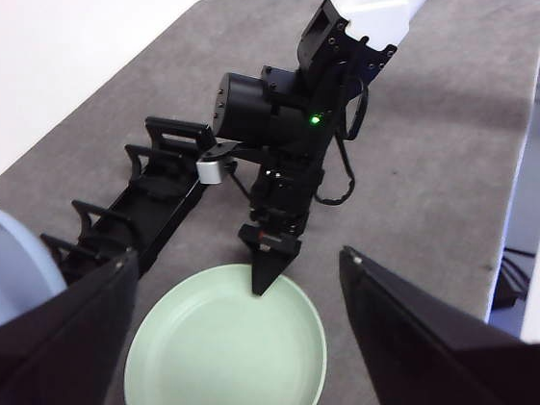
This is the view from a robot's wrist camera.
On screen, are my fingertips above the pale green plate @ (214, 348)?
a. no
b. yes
b.
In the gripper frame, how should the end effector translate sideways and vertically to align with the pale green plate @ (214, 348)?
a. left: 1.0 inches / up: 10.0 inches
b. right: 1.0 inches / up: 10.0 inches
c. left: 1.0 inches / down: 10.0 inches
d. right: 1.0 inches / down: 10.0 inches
c.
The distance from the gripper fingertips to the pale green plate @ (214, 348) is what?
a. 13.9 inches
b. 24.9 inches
a.
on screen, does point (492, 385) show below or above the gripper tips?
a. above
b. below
b.
